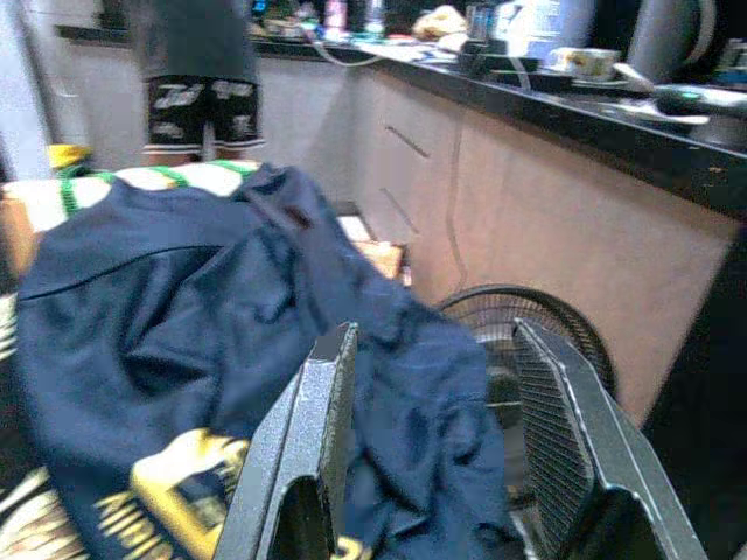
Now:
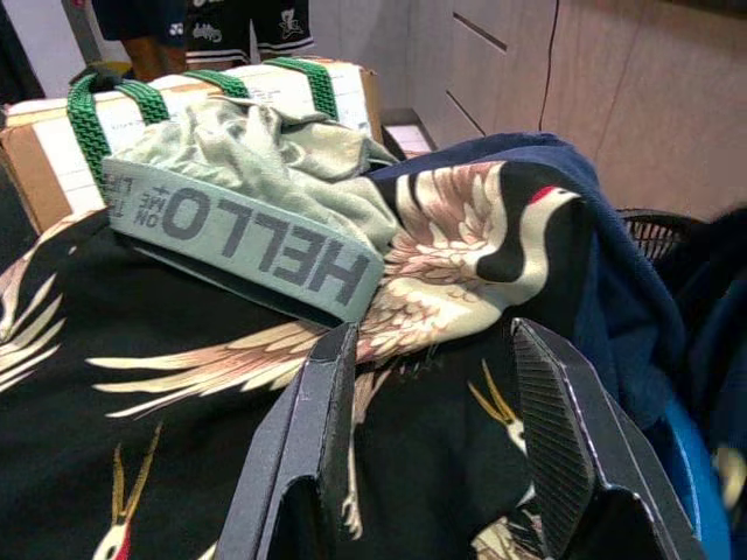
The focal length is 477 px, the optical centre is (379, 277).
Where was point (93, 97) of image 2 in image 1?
[73, 182]
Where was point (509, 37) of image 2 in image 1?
[430, 149]
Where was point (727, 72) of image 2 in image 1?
[570, 188]
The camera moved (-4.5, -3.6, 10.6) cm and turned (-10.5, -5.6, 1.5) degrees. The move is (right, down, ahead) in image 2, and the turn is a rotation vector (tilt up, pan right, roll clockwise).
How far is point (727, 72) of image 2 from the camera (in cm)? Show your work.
Same point in image 1: (570, 188)
Lens distortion: small
Corrected for the turn = (570, 188) rotated by (10.5, 5.6, -1.5) degrees = (635, 80)
Shift in x = 635 - 727 = -92 px
Pixels from centre = 635 - 379 = 256 px
Depth = (focal length * move right - pixels from centre * move ahead) / shift = (477 * (-4.5) - 256 * 10.6) / (-92) = (-2146.5 - 2713.6) / (-92) = -4860.1 / (-92) = 52.8 cm
